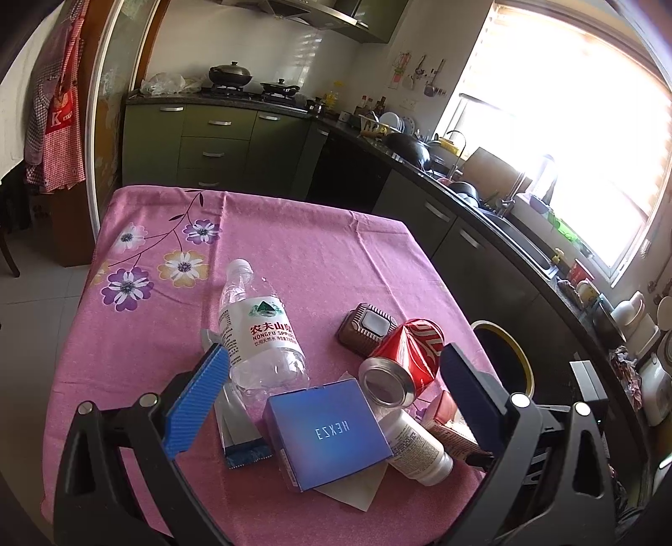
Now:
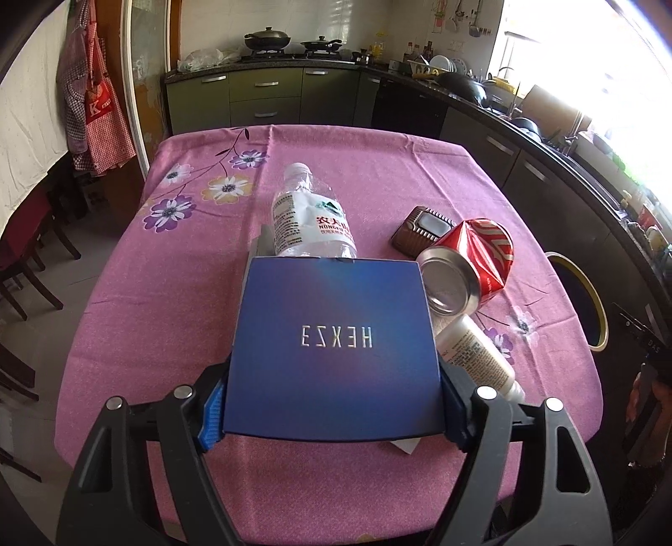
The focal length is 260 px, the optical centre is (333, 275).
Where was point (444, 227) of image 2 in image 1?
[385, 325]
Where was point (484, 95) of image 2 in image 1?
[427, 157]
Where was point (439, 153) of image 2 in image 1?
[380, 232]
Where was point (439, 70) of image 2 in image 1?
[388, 129]
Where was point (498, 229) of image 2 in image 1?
[432, 330]
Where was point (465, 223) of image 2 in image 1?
[404, 327]
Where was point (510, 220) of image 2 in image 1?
[442, 301]
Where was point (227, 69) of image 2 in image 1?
[186, 100]
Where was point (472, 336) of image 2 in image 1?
[410, 428]
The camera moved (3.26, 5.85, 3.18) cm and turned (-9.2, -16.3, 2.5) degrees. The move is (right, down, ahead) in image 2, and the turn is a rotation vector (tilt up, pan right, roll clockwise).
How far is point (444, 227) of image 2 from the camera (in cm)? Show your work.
Match in image 1: (385, 325)
Lens distortion: too large to triangulate
Depth by eye ≈ 25.5 cm
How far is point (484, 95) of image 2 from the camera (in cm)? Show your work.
Match in image 1: (427, 157)
Lens distortion: too large to triangulate
Depth by eye ≈ 85.7 cm
